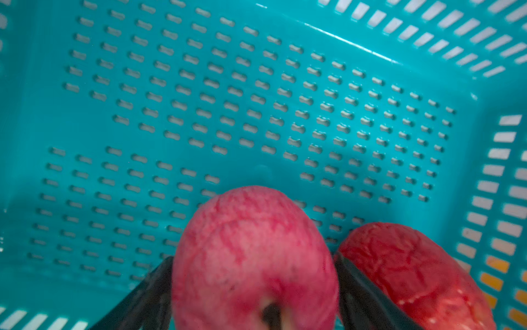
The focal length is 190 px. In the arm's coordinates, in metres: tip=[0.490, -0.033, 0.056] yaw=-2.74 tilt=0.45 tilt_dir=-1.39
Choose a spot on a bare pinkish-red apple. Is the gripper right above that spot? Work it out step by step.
Bare pinkish-red apple: at (253, 243)
Going straight down, the gripper lands at: (254, 240)
Offset right in the picture ~ -0.006 m
Offset up in the picture ~ 0.027 m
Picture right, in the arm's axes = (cos(yaw), sin(yaw)) = (cos(-2.74), sin(-2.74)) = (-0.920, -0.391)
Picture up, in the arm's axes = (-sin(yaw), cos(yaw)) = (0.391, -0.920)
Move = offset right * picture right + offset up * picture up = -0.006 * (-0.920, -0.391) + 0.027 * (0.391, -0.920) = (0.016, -0.022) m
Target = tip + move = (0.490, -0.033) + (0.016, -0.022) = (0.506, -0.055) m
Length of the move = sqrt(0.016**2 + (-0.022)**2) = 0.027 m
Lined up (within 0.02 m)? 0.027 >= 0.02, so no
